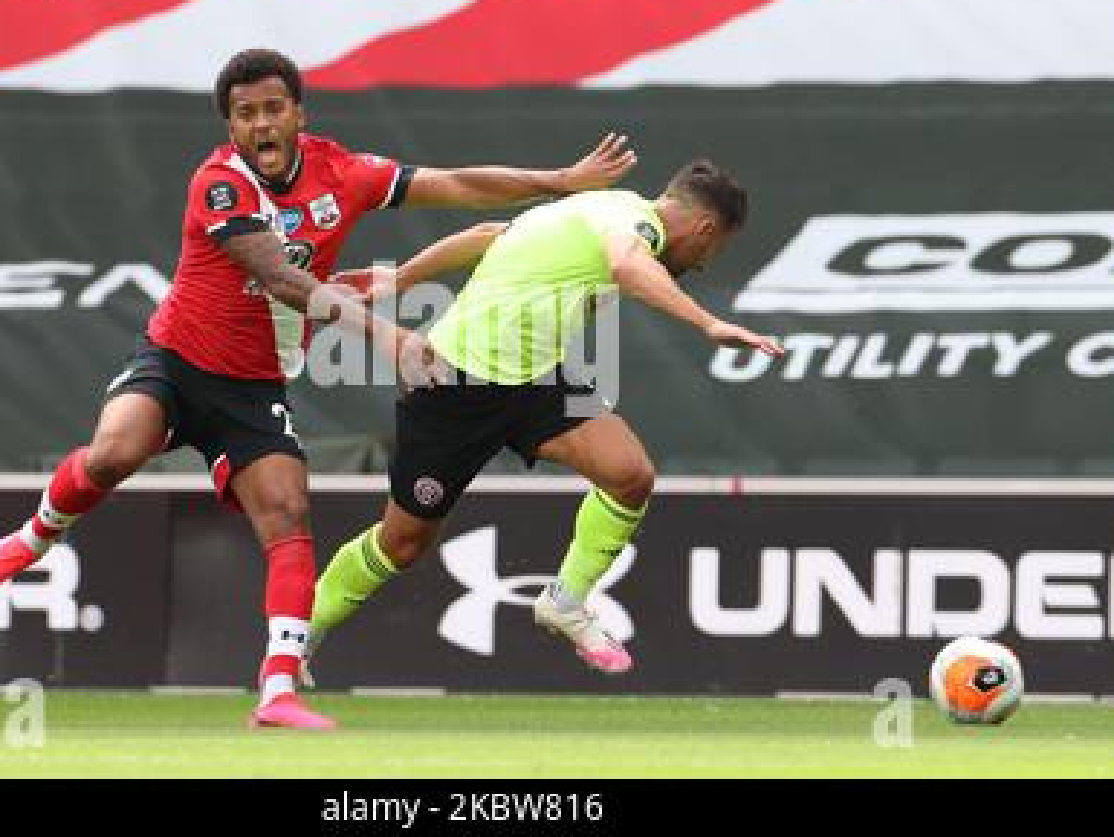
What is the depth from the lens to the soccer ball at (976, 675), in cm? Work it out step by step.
Edge pixels: (928, 680), (1025, 680)
Physical span across the view ~ 29.6 cm
Apparent span = 1025 - 928 = 97 px
Focal length ~ 3520 px
Depth = focal length * physical span / apparent span = 3520 * 29.6 / 97 = 1074.1 cm
